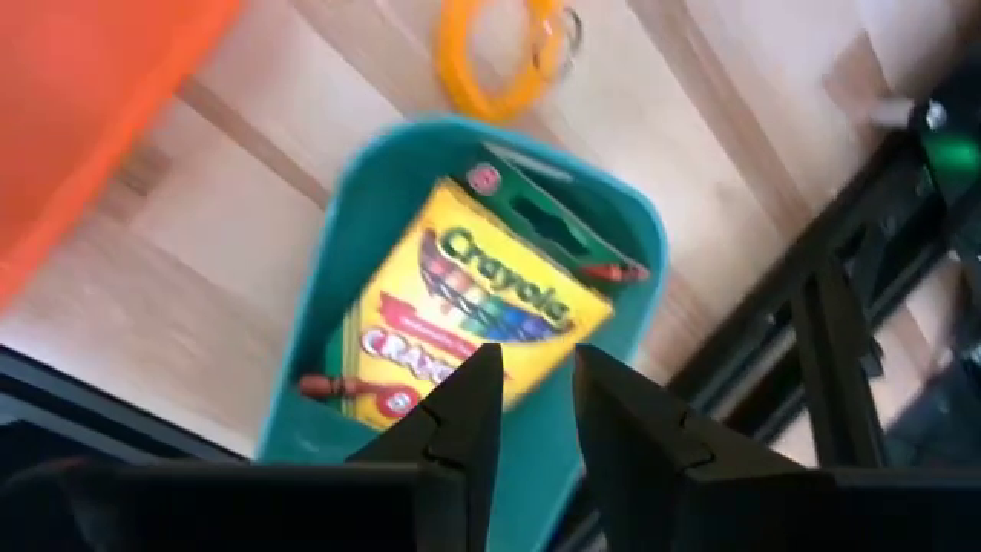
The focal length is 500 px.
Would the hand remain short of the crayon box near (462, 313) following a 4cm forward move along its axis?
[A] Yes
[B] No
A
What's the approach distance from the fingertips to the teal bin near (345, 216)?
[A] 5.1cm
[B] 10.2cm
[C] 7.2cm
C
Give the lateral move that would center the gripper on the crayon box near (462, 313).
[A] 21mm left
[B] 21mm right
A
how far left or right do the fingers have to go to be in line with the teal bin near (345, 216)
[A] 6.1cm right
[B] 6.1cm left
B
